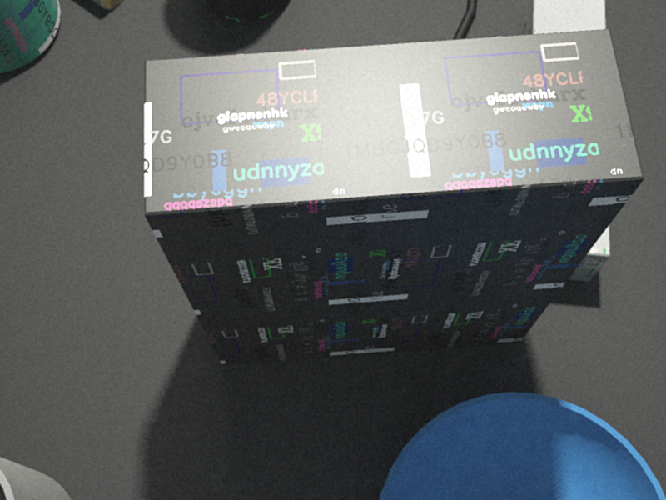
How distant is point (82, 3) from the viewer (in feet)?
1.88

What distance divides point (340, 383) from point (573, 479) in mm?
133

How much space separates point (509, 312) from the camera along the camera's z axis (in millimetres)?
431

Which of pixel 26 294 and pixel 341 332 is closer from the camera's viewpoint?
pixel 341 332

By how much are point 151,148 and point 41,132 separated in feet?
0.90

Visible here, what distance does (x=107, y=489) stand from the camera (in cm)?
46.2

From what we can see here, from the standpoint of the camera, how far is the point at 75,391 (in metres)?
0.48

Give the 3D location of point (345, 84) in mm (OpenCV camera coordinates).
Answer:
(4, -58, 304)

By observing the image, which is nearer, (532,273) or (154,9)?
(532,273)

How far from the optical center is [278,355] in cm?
47.3

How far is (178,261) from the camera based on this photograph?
0.33m

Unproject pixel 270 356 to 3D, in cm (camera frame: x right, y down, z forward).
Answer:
(-3.4, 5.8, 47.4)

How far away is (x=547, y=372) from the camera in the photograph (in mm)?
484

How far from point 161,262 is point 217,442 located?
0.362 ft

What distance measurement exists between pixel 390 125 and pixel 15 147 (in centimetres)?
32.2

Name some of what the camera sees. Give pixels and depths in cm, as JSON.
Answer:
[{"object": "box", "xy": [384, 188], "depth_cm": 29.0}]

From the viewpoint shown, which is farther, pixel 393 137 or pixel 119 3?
pixel 119 3

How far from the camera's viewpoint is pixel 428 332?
17.81 inches
